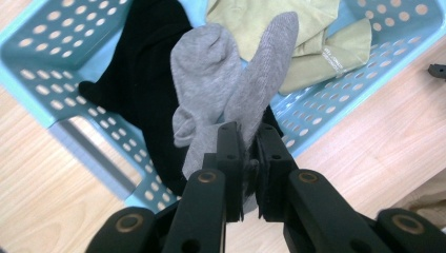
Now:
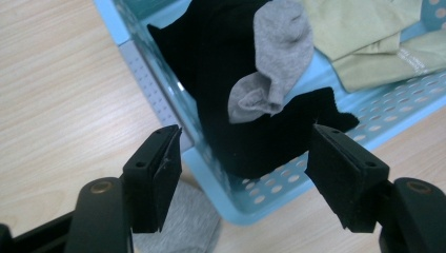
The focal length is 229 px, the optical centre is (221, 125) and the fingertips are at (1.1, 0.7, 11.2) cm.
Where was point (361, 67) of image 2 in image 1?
[291, 71]
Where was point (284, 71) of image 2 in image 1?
[211, 97]
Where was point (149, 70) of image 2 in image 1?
[79, 142]
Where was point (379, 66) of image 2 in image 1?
[306, 68]
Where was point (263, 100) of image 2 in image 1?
[194, 130]
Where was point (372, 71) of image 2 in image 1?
[301, 73]
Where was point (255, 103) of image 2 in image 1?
[188, 133]
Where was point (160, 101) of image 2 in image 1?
[100, 172]
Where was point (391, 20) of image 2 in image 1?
[311, 22]
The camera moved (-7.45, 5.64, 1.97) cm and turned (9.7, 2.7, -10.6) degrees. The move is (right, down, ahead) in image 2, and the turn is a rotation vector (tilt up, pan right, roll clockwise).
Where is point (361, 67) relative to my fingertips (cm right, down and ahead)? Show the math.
In image 1: (291, 71)
Lens distortion: small
Corrected for the turn = (291, 71) rotated by (-9.7, -2.7, 10.6) degrees = (283, 123)
Parallax in x = 283 − 361 = -78 px
Pixels from centre = 283 − 221 = 62 px
Depth = (focal length × move right − pixels from centre × move ahead) ÷ parallax = (229 × (-7.45) − 62 × 1.97) ÷ (-78) = (-1706.05 − 122.14) ÷ (-78) = -1828.19 ÷ (-78) = 23.4 cm
Right of the camera = (x − centre x) × depth ÷ focal length = (361 − 221) × 23.4 ÷ 229 = 14.3 cm
Down from the camera = (y − centre y) × depth ÷ focal length = (67 − 125) × 23.4 ÷ 229 = -5.9 cm
Offset = (right, down, depth) − fingertips = (14.3, -5.9, 23.4) − (1.1, 0.7, 11.2) = (13.2, -6.6, 12.2) cm
Would the fingertips close on that exact spot? no
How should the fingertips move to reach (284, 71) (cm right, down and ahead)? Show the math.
In image 1: (211, 97)
Lens distortion: small
Corrected for the turn = (211, 97) rotated by (-9.7, -2.7, 10.6) degrees = (202, 133)
Parallax in x = 202 − 284 = -82 px
Pixels from centre = 202 − 221 = -19 px
Depth = (focal length × move right − pixels from centre × move ahead) ÷ parallax = (229 × (-7.45) − (-19) × 1.97) ÷ (-82) = (-1706.05 − (-37.43)) ÷ (-82) = -1668.62 ÷ (-82) = 20.3 cm
Right of the camera = (x − centre x) × depth ÷ focal length = (284 − 221) × 20.3 ÷ 229 = 5.6 cm
Down from the camera = (y − centre y) × depth ÷ focal length = (71 − 125) × 20.3 ÷ 229 = -4.8 cm
Offset = (right, down, depth) − fingertips = (5.6, -4.8, 20.3) − (1.1, 0.7, 11.2) = (4.5, -5.5, 9.1) cm
Would the fingertips close on that exact spot? no
